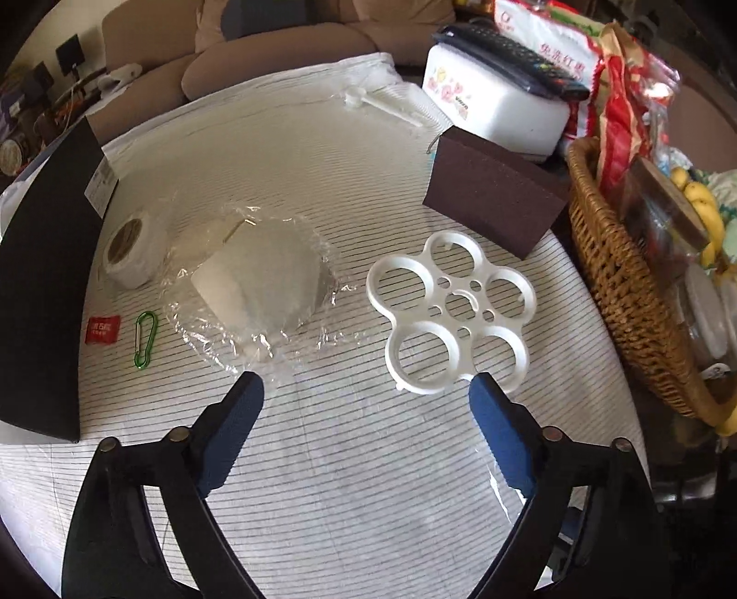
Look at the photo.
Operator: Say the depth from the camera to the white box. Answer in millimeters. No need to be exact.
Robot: 200 millimeters
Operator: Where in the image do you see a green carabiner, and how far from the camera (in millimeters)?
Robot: (146, 340), 158 millimeters
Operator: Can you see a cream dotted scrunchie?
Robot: no
